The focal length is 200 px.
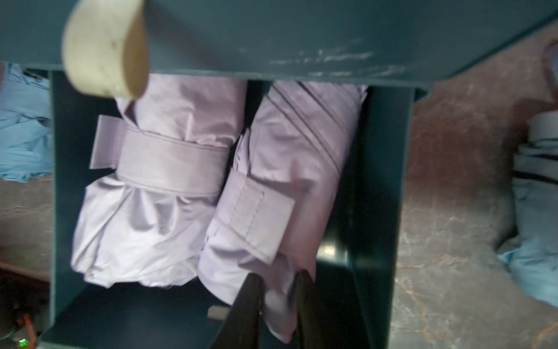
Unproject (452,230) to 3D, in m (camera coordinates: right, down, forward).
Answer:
(0.188, 0.059, 0.208)

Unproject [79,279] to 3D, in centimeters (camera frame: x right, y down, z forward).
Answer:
(-12.6, 6.5, 12.5)

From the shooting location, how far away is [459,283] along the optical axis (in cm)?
20.7

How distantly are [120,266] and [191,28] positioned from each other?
11.6 centimetres

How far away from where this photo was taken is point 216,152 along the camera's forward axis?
0.381 feet

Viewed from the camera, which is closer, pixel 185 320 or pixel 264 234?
pixel 264 234

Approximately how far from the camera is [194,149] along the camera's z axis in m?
0.107

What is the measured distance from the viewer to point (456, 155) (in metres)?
0.207

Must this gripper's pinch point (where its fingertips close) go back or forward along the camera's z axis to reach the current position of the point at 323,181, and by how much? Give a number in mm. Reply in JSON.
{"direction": "forward", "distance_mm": 20}

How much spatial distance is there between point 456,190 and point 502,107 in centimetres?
9.1

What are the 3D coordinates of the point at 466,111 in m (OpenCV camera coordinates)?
(0.202, -0.058, 0.206)

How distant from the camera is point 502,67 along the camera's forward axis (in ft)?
0.663

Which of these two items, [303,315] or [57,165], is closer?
[303,315]

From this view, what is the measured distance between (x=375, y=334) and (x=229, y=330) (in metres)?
0.086

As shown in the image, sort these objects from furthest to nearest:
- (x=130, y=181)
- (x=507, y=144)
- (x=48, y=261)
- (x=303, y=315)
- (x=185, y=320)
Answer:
(x=48, y=261) > (x=507, y=144) > (x=185, y=320) > (x=130, y=181) > (x=303, y=315)

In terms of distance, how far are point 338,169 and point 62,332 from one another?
0.594 feet

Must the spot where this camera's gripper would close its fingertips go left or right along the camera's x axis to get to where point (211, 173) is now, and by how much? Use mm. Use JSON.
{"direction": "left", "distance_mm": 39}

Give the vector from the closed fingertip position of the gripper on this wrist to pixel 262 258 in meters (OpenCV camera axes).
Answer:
(-0.007, -0.009, 0.005)

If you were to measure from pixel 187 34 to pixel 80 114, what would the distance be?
0.110m

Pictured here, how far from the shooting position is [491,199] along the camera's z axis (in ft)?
0.667

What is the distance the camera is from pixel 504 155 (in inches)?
7.94

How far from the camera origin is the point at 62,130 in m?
0.109

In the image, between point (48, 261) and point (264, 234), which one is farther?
point (48, 261)

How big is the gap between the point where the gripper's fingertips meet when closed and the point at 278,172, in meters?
0.053

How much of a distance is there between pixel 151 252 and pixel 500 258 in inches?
12.29

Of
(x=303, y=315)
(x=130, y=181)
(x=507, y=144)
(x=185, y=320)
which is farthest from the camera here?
(x=507, y=144)

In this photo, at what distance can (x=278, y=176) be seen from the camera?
11.4cm
